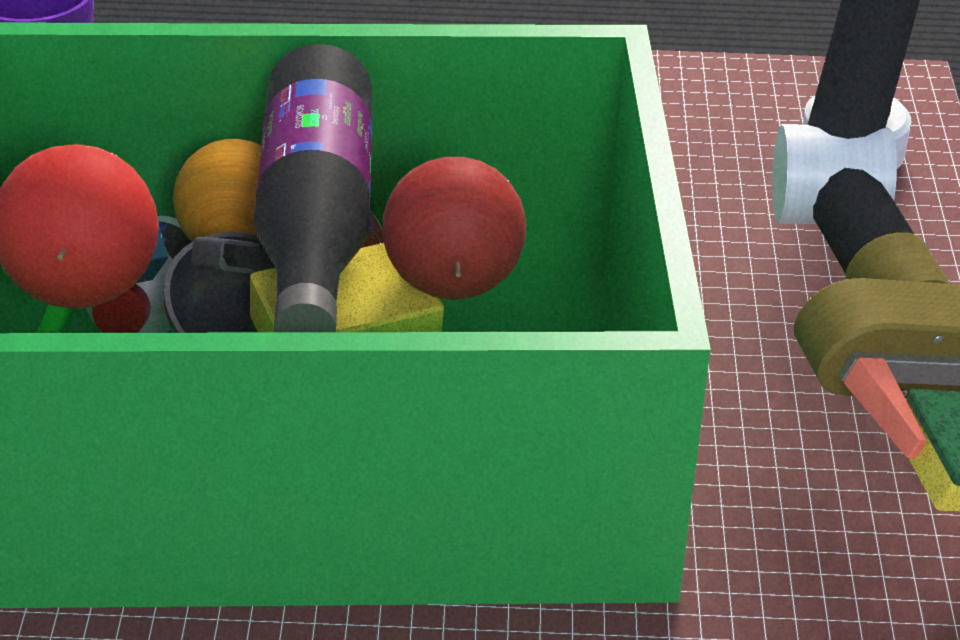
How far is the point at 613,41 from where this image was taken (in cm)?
116.0

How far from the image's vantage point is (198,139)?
1192 millimetres

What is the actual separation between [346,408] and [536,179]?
31.3cm

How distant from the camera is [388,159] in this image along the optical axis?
1206 millimetres

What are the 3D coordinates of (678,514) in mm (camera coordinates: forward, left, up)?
(1001, -99, -97)

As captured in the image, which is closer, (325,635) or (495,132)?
(325,635)

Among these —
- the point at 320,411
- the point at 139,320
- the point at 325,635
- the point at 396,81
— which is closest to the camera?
the point at 320,411

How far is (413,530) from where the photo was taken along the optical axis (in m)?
1.001

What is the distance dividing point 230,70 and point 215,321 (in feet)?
0.535

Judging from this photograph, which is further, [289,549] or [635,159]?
[635,159]

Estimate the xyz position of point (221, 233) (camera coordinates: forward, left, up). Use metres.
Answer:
(1.092, 0.141, 0.047)

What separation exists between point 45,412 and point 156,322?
0.602 ft

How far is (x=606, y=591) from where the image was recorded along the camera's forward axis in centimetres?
103.3

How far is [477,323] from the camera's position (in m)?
1.214

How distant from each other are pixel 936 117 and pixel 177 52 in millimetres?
563

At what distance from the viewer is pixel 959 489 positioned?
3.059 feet

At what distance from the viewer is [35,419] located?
94.7 centimetres
